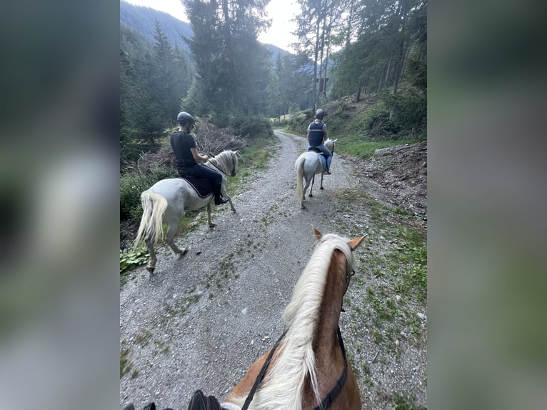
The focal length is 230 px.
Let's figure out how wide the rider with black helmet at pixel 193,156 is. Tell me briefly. That'd be about 0.44 metres.
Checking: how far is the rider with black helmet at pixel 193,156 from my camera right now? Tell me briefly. Looks like 3.29 metres.
